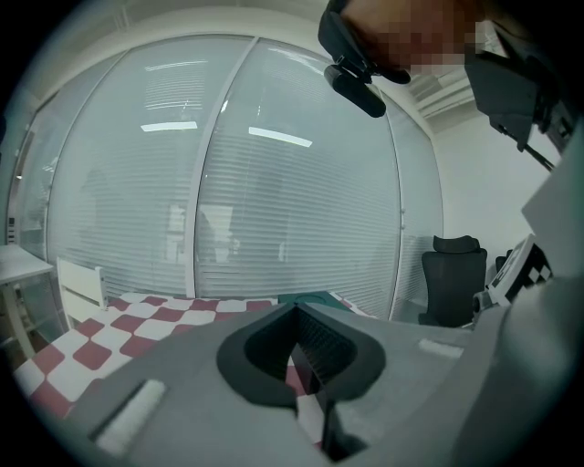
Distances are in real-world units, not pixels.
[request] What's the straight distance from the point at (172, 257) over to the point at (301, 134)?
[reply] 69.4 centimeters
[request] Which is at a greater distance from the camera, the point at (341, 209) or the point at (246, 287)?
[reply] the point at (341, 209)
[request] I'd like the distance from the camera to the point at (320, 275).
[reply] 56.0 centimeters
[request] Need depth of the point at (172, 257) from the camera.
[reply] 37.5 centimeters
